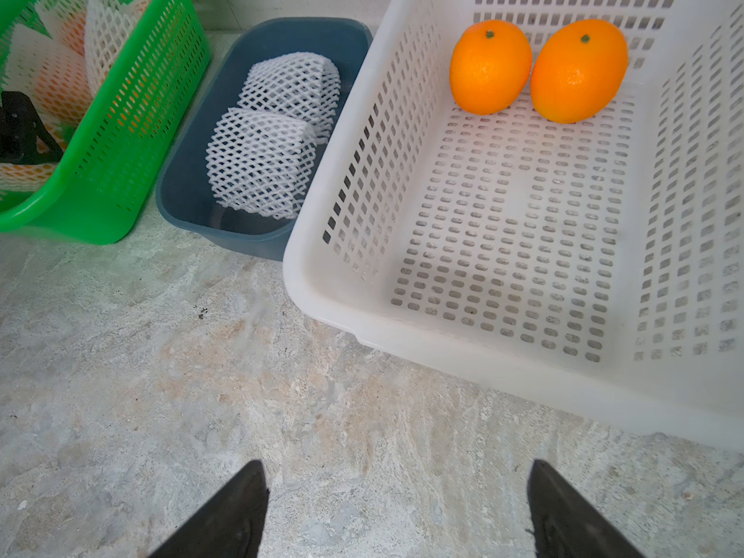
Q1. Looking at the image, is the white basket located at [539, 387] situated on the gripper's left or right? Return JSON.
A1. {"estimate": "right"}

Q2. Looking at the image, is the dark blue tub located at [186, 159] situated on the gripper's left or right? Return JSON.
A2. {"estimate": "left"}

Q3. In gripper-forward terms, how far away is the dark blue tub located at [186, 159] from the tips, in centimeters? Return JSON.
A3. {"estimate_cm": 26.5}

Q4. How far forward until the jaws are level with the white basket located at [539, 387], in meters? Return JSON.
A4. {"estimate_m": 0.052}

